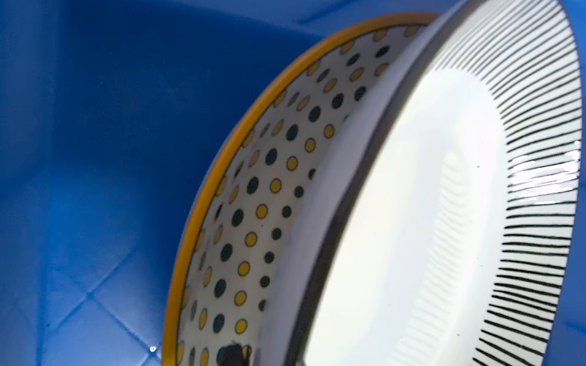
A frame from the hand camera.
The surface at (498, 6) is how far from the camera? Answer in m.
It's 0.112 m away.
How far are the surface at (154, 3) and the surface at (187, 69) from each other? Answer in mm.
Looks like 26 mm.
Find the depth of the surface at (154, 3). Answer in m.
I'd estimate 0.134 m.
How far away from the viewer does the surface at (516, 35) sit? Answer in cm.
About 13.5 cm.
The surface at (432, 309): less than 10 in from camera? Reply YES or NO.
YES
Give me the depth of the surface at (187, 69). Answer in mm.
143 mm from the camera.
